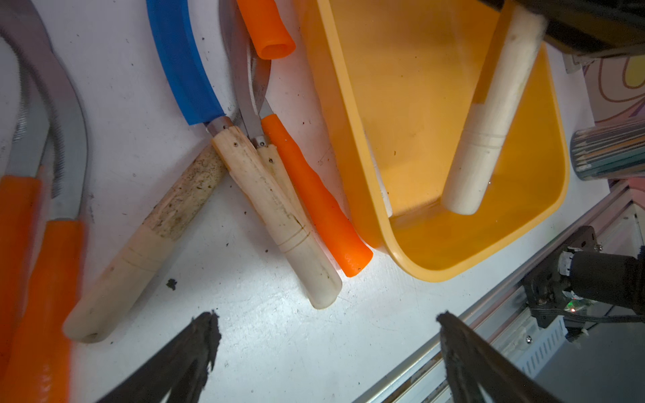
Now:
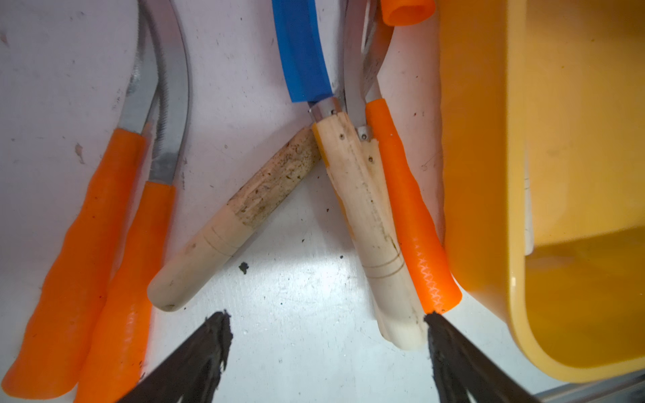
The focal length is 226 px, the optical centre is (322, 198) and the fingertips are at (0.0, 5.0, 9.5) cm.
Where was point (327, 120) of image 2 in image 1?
[220, 134]
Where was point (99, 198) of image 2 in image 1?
out of view
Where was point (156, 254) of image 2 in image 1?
[69, 292]
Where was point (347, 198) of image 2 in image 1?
[251, 192]
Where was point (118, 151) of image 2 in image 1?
[9, 197]
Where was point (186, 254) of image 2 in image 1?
[104, 279]
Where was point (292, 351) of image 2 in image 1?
[236, 351]
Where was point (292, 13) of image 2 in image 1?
[177, 56]
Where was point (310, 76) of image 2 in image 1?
[201, 101]
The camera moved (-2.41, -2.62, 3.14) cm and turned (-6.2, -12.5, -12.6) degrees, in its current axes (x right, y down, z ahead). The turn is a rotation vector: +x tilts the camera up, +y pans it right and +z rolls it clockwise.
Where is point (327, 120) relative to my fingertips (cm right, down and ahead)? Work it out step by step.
In image 1: (220, 134)
Lens distortion: small
Corrected for the turn = (220, 134) rotated by (6.2, 12.5, 12.6) degrees = (290, 97)
Parallax in x = 290 − 327 = -37 px
Pixels from centre = 290 − 322 = -32 px
Depth = (focal length × move right − pixels from centre × move ahead) ÷ parallax = (226 × (-2.41) − (-32) × 3.14) ÷ (-37) = (-544.66 − (-100.48)) ÷ (-37) = -444.18 ÷ (-37) = 12.0 cm
Right of the camera ≈ 0.2 cm
Down from the camera ≈ -3.9 cm
From the fingertips = (right, down, depth) − fingertips = (0.2, -3.9, 12.0) − (0.0, 5.0, 9.5) = (0.2, -8.9, 2.5) cm
If I closed now, would that point be between the fingertips? no
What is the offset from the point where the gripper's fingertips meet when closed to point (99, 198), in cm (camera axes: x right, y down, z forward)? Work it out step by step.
In image 1: out of view, so can't triangulate
Depth ≈ 12.6 cm
Right of the camera = (x − centre x) × depth ÷ focal length = (99 − 322) × 12.6 ÷ 226 = -12.4 cm
Down from the camera = (y − centre y) × depth ÷ focal length = (198 − 198) × 12.6 ÷ 226 = 0.0 cm
From the fingertips = (right, down, depth) − fingertips = (-12.4, 0.0, 12.6) − (0.0, 5.0, 9.5) = (-12.4, -5.0, 3.1) cm
If I closed now, would that point be between the fingertips? no
